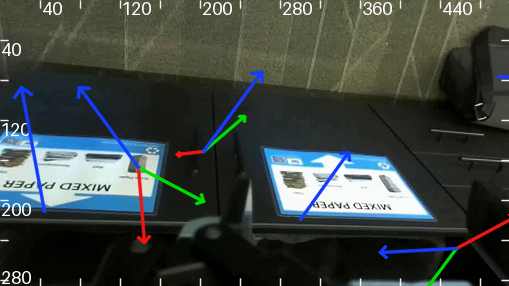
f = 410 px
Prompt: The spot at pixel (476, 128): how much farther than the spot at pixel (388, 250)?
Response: 41.1cm

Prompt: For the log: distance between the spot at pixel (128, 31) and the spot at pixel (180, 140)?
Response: 46.0cm

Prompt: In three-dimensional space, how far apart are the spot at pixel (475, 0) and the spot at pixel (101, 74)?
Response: 110.5cm

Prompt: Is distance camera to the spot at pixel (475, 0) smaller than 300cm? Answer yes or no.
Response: Yes

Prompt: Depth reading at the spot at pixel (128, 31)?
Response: 111.2cm

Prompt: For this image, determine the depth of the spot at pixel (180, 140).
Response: 81.7cm

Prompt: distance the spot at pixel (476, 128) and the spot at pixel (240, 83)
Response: 69.3cm

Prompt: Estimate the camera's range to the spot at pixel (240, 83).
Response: 121.4cm

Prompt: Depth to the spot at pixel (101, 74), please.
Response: 116.1cm

